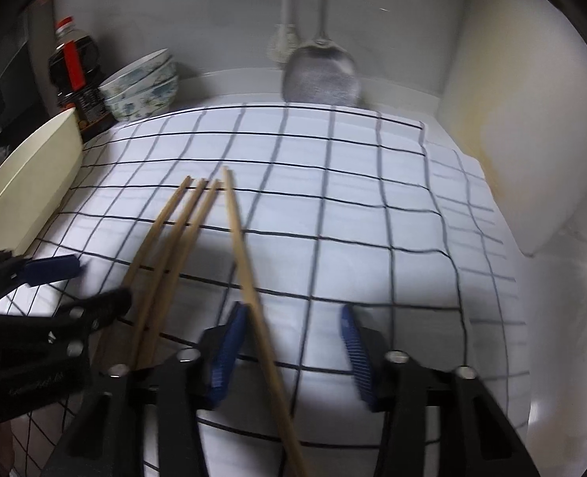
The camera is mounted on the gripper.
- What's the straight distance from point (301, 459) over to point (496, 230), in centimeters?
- approximately 23.7 cm
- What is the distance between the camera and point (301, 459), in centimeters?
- approximately 7.7 cm
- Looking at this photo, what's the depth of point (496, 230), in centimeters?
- approximately 16.9 cm
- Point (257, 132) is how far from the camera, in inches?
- approximately 8.9 in
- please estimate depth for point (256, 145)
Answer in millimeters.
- approximately 218 mm
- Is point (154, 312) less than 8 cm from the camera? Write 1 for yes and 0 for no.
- 0
